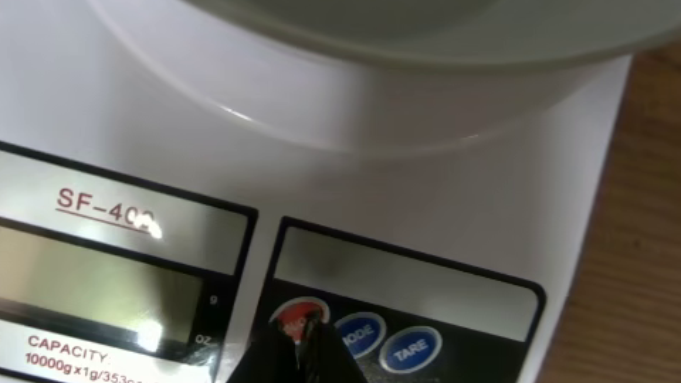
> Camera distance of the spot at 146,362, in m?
around 0.109 metres
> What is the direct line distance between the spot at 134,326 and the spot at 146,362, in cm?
around 1.0 centimetres
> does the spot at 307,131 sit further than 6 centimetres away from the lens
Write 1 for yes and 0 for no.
1
